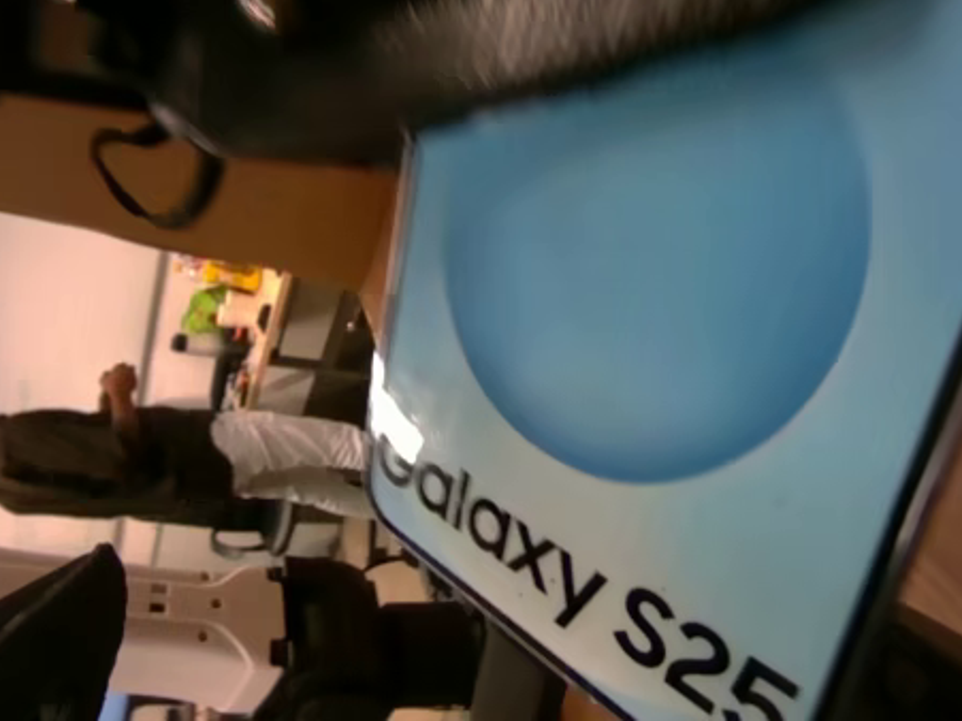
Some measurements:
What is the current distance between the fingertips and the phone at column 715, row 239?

2.3 inches.

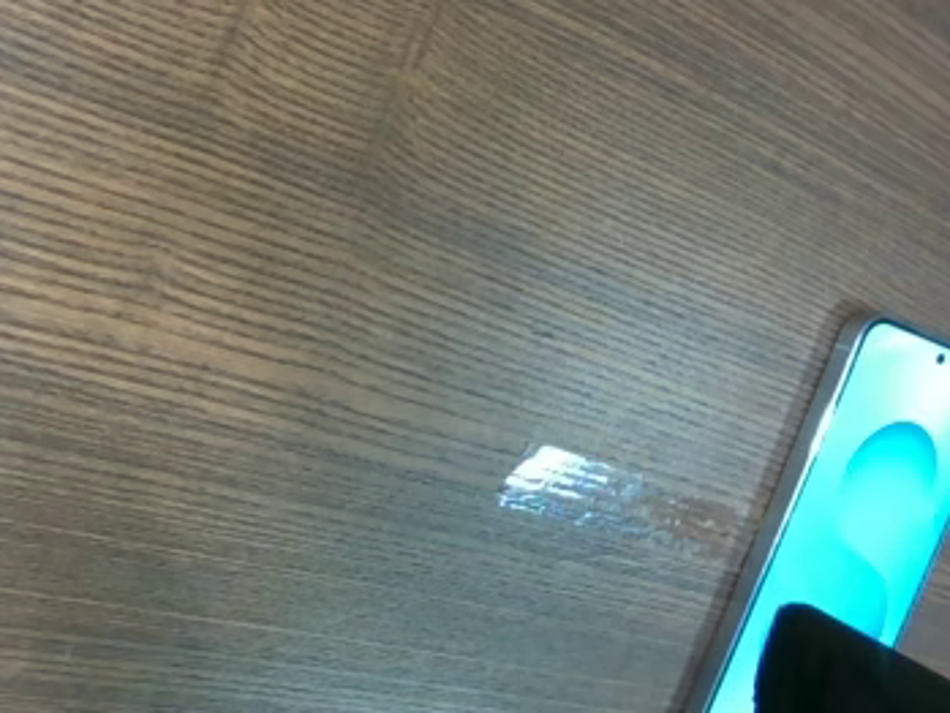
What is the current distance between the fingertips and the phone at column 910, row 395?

9.1 inches.

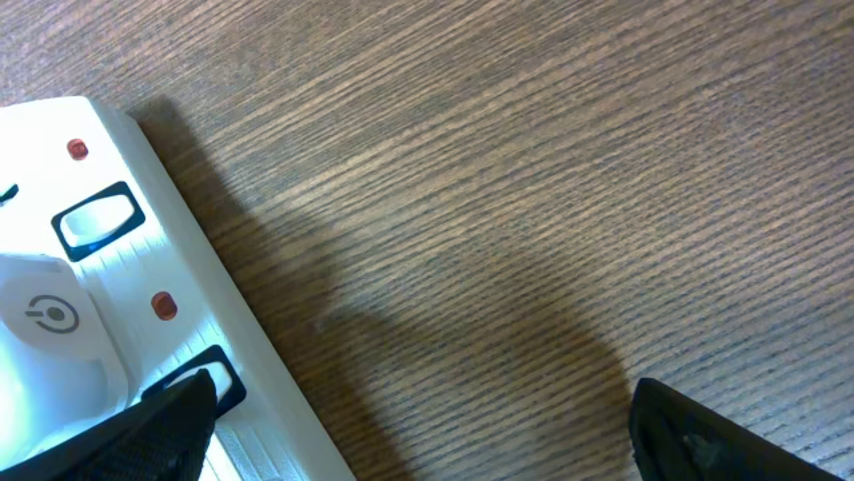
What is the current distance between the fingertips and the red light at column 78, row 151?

4.5 inches.

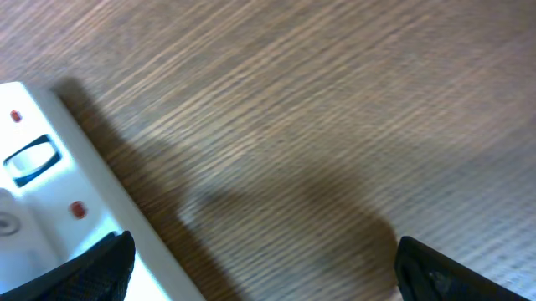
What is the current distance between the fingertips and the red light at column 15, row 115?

4.8 inches.

